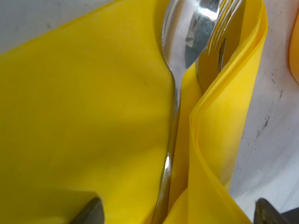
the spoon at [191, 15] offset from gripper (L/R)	Right 0.6 cm
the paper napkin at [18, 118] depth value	6.8 cm
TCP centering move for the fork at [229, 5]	Right 3.2 cm, up 7.4 cm
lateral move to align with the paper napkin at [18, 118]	Left 5.2 cm
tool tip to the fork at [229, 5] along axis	7.7 cm
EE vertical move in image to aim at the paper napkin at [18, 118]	Up
